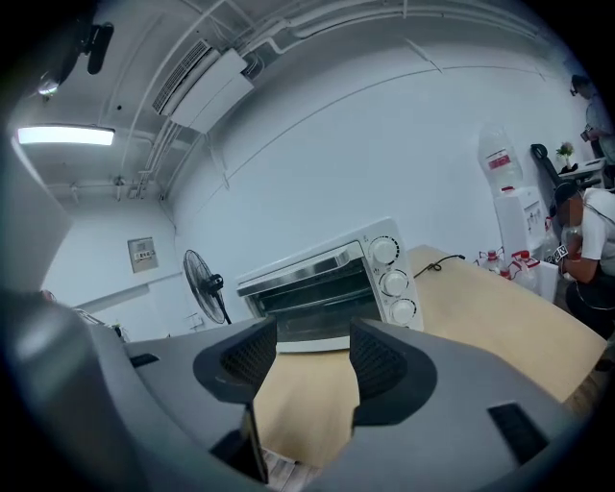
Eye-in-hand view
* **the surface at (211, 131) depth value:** 153 cm
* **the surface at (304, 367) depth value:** 30 cm
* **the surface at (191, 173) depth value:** 184 cm
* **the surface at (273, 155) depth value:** 126 cm
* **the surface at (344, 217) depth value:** 109 cm
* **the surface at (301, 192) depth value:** 119 cm
